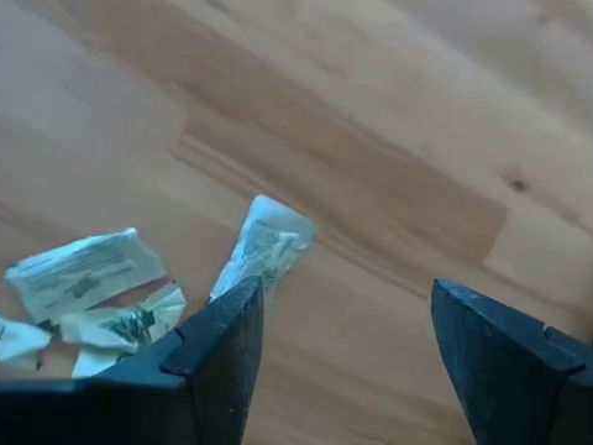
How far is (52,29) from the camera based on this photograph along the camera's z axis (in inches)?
7.00

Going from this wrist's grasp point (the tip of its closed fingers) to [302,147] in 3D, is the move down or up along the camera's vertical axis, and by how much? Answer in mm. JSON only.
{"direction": "up", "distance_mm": 55}

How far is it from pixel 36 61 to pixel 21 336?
0.12m

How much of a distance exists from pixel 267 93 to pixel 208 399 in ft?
0.51

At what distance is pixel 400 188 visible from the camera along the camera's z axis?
0.670 ft

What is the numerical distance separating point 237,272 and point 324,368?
0.220ft

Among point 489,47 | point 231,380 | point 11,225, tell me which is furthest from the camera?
point 489,47

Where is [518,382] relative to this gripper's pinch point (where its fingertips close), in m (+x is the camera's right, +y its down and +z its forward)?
(0.023, 0.008, -0.041)

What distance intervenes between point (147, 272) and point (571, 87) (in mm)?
243

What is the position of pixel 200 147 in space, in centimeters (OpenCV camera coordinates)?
(-4.4, -3.5, 19.0)

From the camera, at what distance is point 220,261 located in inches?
7.65

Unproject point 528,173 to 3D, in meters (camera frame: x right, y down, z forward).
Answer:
(0.127, -0.027, 0.214)

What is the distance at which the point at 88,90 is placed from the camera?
0.595 ft

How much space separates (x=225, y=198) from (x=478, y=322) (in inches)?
5.40

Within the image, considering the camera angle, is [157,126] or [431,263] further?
[431,263]

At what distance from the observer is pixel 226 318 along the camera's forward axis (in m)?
0.08

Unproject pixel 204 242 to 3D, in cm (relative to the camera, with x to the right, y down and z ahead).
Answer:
(-4.3, 1.0, 19.3)

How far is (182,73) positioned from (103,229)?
0.262 ft

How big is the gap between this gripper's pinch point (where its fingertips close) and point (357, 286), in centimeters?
9.8

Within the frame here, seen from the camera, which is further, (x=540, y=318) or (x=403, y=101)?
(x=540, y=318)

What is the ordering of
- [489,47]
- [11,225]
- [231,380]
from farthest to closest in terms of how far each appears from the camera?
[489,47]
[11,225]
[231,380]

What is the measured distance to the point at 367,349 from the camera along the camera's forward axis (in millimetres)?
208

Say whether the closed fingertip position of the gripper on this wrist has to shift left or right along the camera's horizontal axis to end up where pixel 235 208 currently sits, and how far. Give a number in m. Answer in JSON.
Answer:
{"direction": "left", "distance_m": 0.045}

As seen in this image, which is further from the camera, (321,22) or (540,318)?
(540,318)

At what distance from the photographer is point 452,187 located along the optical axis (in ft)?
0.68

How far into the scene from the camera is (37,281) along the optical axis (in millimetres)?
181

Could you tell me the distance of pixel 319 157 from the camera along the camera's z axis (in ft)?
0.65
